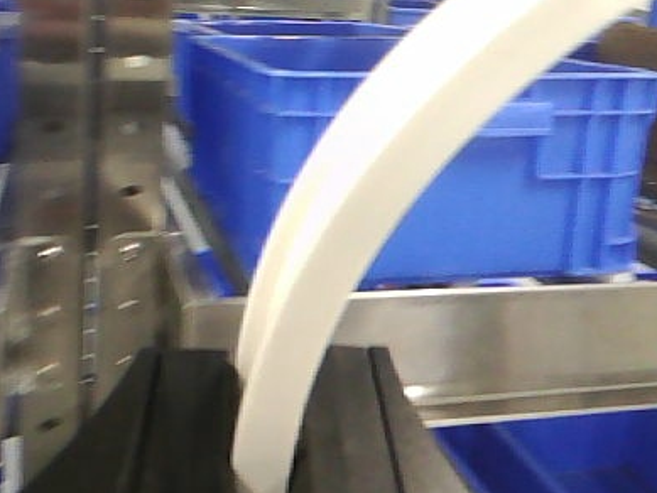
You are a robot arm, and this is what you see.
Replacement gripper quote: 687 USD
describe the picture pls A curved off-white strip stands between dark gripper fingers in front of a metal rack holding blue plastic bins.
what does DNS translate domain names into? IP addresses
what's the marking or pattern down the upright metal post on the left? It has holes and slots punched along it, with a dark vertical seam down the middle.
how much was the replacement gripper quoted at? The replacement gripper was quoted at 687 USD.
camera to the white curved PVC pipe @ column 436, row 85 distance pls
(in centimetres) 8.5 cm
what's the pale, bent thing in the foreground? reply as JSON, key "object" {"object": "curved off-white strip or tube"}
